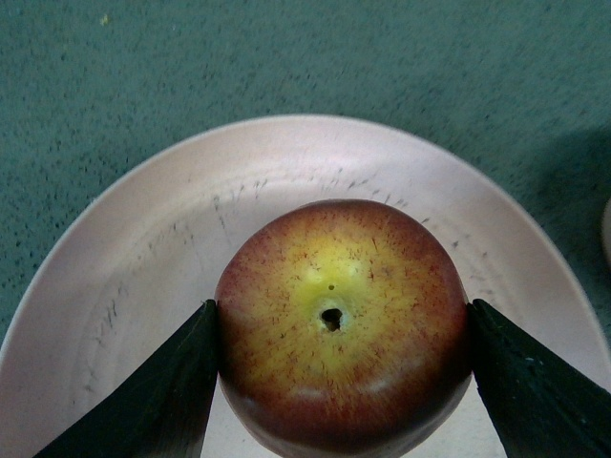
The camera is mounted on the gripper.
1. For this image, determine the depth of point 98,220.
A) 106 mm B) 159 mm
B)
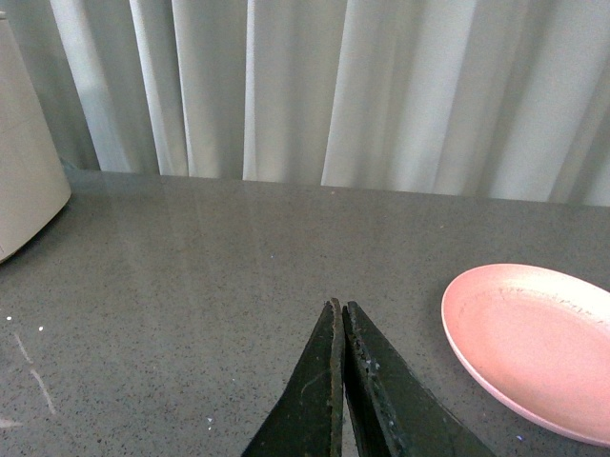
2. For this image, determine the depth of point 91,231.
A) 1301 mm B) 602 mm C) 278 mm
B)
